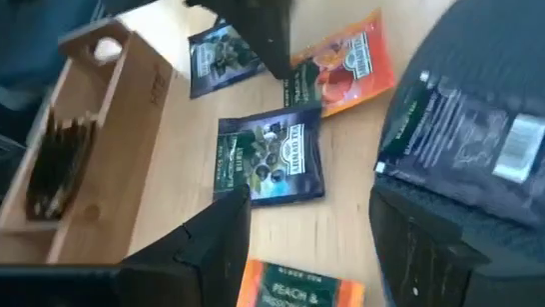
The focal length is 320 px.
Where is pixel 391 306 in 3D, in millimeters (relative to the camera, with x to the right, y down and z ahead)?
(53, 68, 142)

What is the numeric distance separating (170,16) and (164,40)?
0.04m

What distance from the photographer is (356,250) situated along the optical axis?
16.1cm

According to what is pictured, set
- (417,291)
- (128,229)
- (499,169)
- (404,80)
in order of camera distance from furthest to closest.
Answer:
(128,229) → (404,80) → (499,169) → (417,291)

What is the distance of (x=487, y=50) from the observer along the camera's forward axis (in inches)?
6.86

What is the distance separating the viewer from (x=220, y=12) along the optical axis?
0.667 ft

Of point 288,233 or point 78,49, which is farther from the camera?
point 78,49

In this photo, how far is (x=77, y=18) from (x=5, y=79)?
38.9cm

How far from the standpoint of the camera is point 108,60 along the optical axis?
0.29 meters

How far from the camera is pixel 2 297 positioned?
0.04 metres

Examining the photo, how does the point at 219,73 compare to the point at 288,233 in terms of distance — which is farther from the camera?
the point at 219,73

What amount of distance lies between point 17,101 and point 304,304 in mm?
1743

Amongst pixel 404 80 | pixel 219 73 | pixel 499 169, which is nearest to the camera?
pixel 499 169

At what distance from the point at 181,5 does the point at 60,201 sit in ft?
0.80

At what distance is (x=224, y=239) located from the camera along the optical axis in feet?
0.25

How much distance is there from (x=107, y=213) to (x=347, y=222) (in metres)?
0.16

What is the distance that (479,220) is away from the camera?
0.465 ft

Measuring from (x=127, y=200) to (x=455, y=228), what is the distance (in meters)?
0.22

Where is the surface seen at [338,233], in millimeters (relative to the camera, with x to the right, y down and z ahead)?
(35, 42, 169)

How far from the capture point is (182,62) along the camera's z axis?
0.986 feet

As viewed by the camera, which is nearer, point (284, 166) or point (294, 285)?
point (294, 285)

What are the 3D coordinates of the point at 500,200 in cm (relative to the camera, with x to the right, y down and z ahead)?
(10.1, 2.1, 14.0)

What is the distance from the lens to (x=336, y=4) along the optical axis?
0.807 ft
